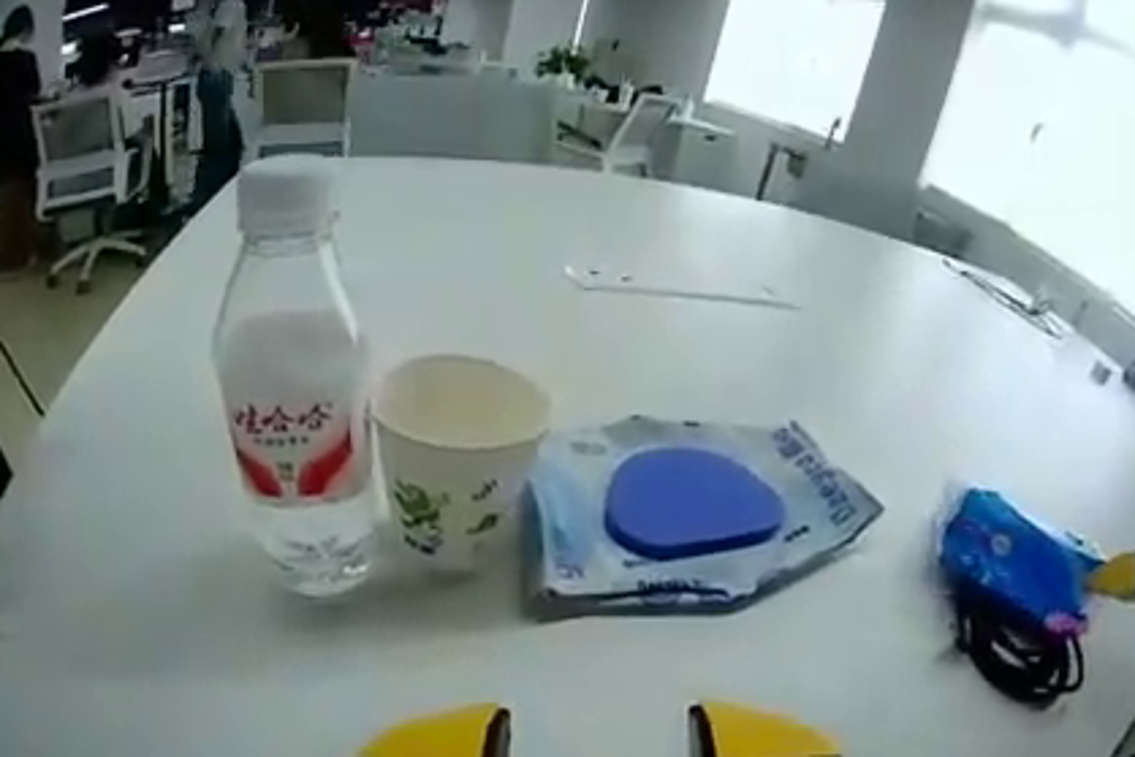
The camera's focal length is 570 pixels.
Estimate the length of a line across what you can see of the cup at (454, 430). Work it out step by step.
True size ≈ 8.8 cm
Endpoints: (412, 548), (480, 359)
Size in the image = √((480 − 412)² + (548 − 359)²) = 201 px
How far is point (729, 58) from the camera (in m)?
3.689
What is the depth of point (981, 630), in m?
0.273
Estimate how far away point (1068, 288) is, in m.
1.765
